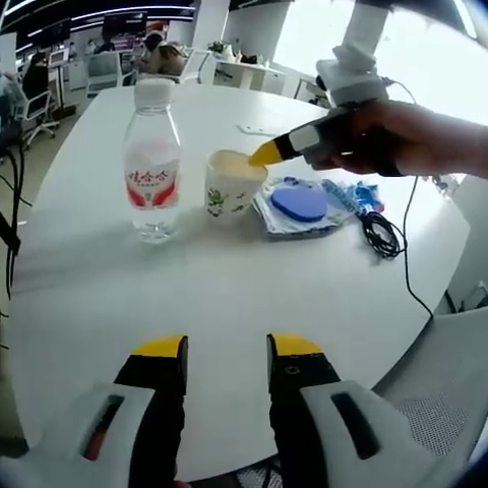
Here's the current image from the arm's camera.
How much does the paper cup measure along its longest side? Use m.
0.089 m
How far away does the plastic bottle sit from the point where this was shot? Use m.
0.148 m
